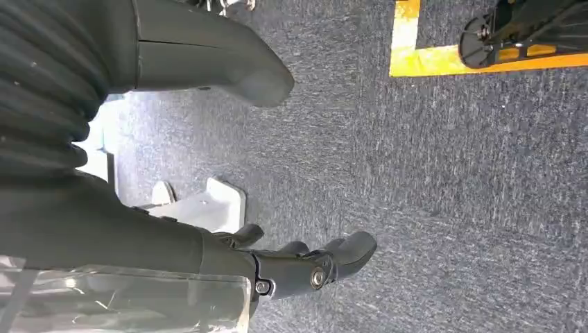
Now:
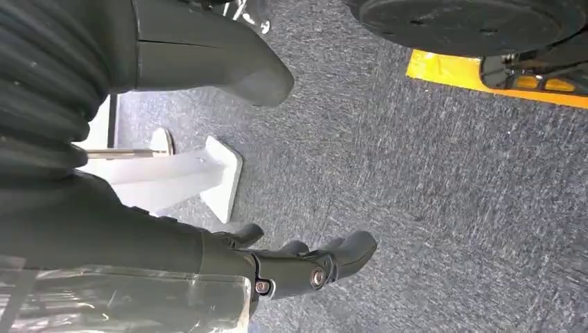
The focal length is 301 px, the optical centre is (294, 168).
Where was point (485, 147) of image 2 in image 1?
[483, 126]
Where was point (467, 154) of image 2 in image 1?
[467, 137]
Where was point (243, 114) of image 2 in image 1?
[239, 148]
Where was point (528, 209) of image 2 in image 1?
[543, 177]
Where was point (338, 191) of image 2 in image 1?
[346, 204]
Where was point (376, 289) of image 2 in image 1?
[406, 299]
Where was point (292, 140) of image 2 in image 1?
[291, 163]
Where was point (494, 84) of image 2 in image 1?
[477, 64]
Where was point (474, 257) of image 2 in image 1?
[502, 241]
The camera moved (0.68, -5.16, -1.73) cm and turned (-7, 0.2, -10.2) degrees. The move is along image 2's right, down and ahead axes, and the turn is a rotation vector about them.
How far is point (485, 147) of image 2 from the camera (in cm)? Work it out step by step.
Match in image 1: (483, 126)
Lens distortion: small
Corrected for the turn = (483, 126) rotated by (7, -0.2, 10.2) degrees = (493, 123)
Shift in y = 123 - 147 = -24 px
Pixels from centre = 123 - 168 = -45 px
Depth = (focal length · move down - pixels from centre · move ahead) / shift = (301 · (-5.16) - (-45) · (-1.73)) / (-24) = (-1553.16 - 77.85) / (-24) = -1631.01 / (-24) = 68.0 cm
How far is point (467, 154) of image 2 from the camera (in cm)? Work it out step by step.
Match in image 1: (467, 137)
Lens distortion: small
Corrected for the turn = (467, 137) rotated by (7, -0.2, 10.2) degrees = (474, 131)
Shift in y = 131 - 154 = -23 px
Pixels from centre = 131 - 168 = -37 px
Depth = (focal length · move down - pixels from centre · move ahead) / shift = (301 · (-5.16) - (-37) · (-1.73)) / (-23) = (-1553.16 - 64.01) / (-23) = -1617.17 / (-23) = 70.3 cm
